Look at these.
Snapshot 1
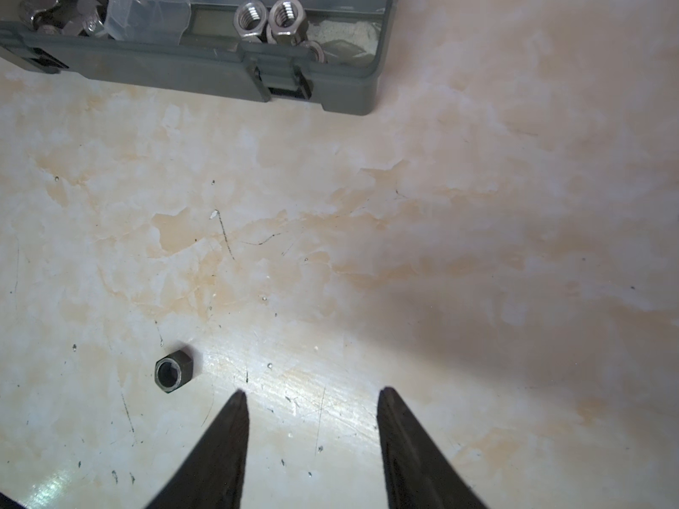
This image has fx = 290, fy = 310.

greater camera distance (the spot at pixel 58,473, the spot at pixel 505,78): The spot at pixel 58,473.
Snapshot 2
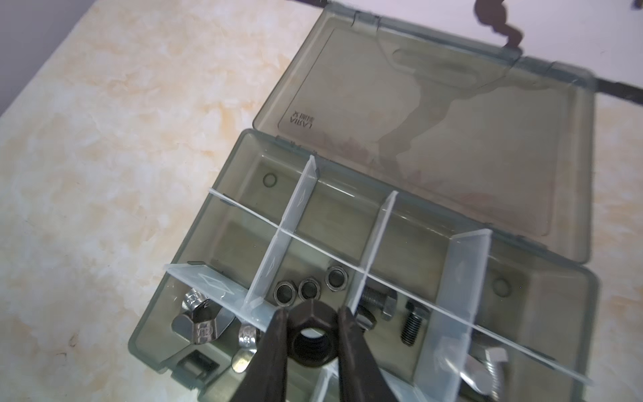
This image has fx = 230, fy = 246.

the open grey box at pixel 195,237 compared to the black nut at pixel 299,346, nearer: The black nut.
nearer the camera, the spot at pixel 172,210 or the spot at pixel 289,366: The spot at pixel 289,366.
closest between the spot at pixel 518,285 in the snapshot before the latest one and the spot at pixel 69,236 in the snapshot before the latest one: The spot at pixel 518,285 in the snapshot before the latest one.
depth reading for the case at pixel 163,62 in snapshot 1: 15.2 centimeters.
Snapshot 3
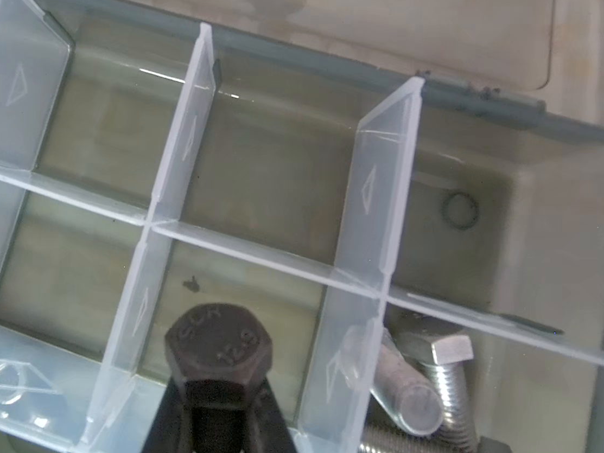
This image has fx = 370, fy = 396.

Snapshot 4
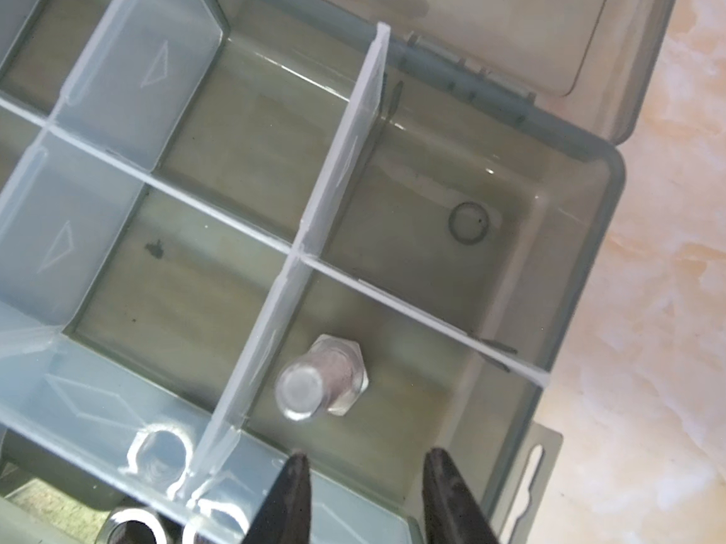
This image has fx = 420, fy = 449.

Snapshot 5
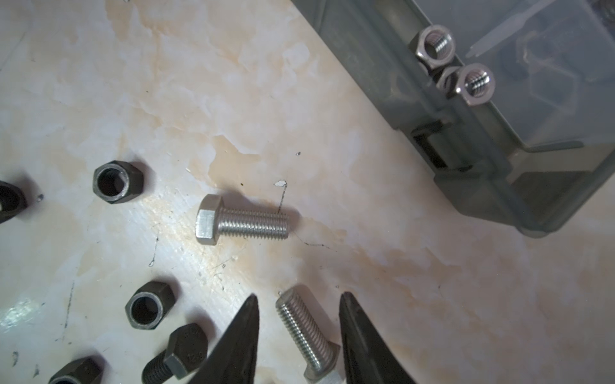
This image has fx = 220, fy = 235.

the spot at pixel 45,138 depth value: 13.0 centimeters.
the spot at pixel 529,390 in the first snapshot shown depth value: 16.5 centimeters.
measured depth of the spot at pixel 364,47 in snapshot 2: 28.1 centimeters.
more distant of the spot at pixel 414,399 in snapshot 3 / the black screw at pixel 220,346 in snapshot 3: The spot at pixel 414,399 in snapshot 3.
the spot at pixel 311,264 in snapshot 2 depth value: 22.1 centimeters.
